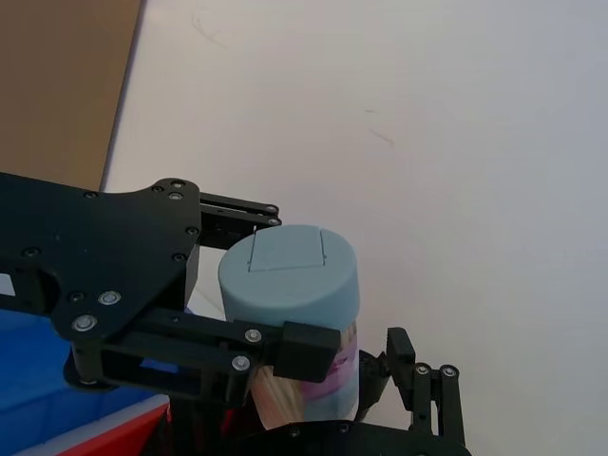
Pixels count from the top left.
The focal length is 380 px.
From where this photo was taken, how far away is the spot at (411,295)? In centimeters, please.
The z-distance from the camera to the spot at (411,295) is 42.9 centimeters.
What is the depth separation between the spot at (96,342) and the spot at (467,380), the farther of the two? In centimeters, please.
Seen from the camera, the spot at (467,380) lies further off than the spot at (96,342) by about 30.0 centimeters.
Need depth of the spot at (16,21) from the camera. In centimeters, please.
The spot at (16,21) lies at roughly 58.5 centimeters from the camera.
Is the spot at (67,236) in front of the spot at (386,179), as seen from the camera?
Yes.
